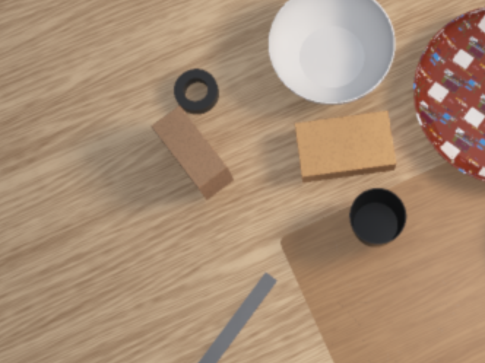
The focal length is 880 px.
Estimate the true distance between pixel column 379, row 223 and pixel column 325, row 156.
~4in
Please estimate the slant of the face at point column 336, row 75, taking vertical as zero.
~90 deg
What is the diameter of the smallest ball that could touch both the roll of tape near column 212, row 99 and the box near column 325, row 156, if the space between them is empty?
~4in
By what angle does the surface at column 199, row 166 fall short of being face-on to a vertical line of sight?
~0 deg
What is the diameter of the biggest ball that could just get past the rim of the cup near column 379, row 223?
~3in
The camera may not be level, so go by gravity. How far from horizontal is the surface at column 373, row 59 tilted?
~38 deg
